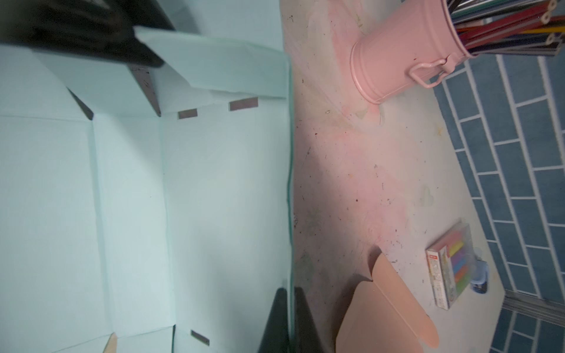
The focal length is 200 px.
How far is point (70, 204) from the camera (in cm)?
12.7
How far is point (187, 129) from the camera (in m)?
0.139
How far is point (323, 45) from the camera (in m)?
0.268
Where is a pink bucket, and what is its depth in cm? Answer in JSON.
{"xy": [415, 48], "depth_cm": 22.1}
